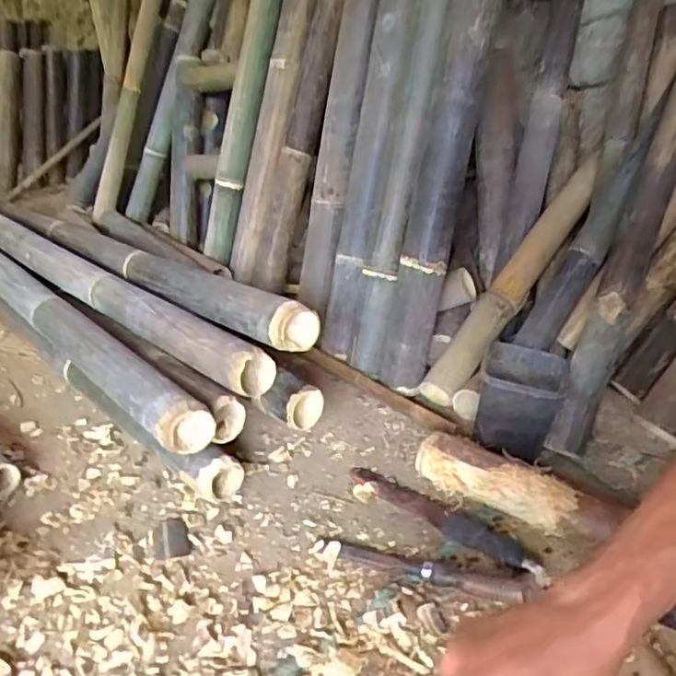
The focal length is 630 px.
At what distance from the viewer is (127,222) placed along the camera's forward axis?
1.551 metres

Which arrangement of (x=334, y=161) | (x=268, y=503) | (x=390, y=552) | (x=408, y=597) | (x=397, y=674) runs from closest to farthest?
(x=397, y=674), (x=408, y=597), (x=390, y=552), (x=268, y=503), (x=334, y=161)

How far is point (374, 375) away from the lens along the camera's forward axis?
101.7cm

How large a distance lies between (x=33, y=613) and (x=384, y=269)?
2.133ft

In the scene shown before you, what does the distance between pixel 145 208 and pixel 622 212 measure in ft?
4.053

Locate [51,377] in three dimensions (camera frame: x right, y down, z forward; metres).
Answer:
(-0.495, 0.068, 1.081)

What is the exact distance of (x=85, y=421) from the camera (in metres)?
0.977

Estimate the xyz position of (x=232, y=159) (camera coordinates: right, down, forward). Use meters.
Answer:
(-0.219, -0.370, 1.301)

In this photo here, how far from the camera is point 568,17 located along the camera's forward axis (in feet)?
3.721

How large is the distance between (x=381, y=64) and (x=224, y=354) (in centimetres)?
55.6

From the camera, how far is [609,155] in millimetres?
1059

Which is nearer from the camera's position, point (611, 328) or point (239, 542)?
point (239, 542)

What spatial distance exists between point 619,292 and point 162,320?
64.0cm

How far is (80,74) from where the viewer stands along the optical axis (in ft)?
7.249

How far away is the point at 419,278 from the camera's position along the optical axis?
0.932 metres

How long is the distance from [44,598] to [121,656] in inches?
5.04

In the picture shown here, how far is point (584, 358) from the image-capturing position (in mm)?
844

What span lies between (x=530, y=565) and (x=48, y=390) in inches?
32.09

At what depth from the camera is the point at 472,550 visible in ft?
2.330

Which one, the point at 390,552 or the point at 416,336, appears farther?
the point at 416,336

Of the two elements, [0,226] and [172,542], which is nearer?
[172,542]

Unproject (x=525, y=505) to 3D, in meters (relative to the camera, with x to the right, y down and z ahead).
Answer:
(0.216, 0.193, 0.723)

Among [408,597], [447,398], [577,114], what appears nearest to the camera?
[408,597]
